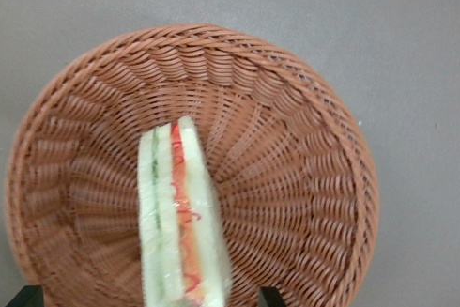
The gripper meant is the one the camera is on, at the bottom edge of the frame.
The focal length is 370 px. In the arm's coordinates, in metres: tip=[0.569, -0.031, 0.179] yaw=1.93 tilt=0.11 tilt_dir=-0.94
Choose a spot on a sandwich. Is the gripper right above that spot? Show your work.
Sandwich: at (178, 227)
Where the gripper would land: (173, 233)
Gap right in the picture ~ 0.003 m
Gap up in the picture ~ 0.003 m
Picture right, in the arm's axes = (cos(yaw), sin(yaw)) = (cos(1.93), sin(1.93)) = (-0.352, 0.936)
Picture up, in the arm's axes = (-sin(yaw), cos(yaw)) = (-0.936, -0.352)
Move = gap right * picture right + gap up * picture up = 0.003 * (-0.352, 0.936) + 0.003 * (-0.936, -0.352) = (-0.004, 0.002) m
New position = tip + move = (0.569, -0.031) + (-0.004, 0.002) = (0.565, -0.029) m
Length of the move = sqrt((-0.004)**2 + 0.002**2) = 0.004 m
Lined up (within 0.02 m)? 0.004 < 0.02, so yes
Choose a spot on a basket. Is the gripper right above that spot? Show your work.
Basket: at (300, 161)
Where the gripper would land: (173, 233)
Gap right in the picture ~ 0.099 m
Gap up in the picture ~ 0.033 m
Picture right, in the arm's axes = (cos(yaw), sin(yaw)) = (cos(1.93), sin(1.93)) = (-0.352, 0.936)
Picture up, in the arm's axes = (-sin(yaw), cos(yaw)) = (-0.936, -0.352)
Move = gap right * picture right + gap up * picture up = 0.099 * (-0.352, 0.936) + 0.033 * (-0.936, -0.352) = (-0.066, 0.081) m
New position = tip + move = (0.569, -0.031) + (-0.066, 0.081) = (0.503, 0.050) m
Length of the move = sqrt((-0.066)**2 + 0.081**2) = 0.104 m
Lined up (within 0.02 m)? 0.104 >= 0.02, so no
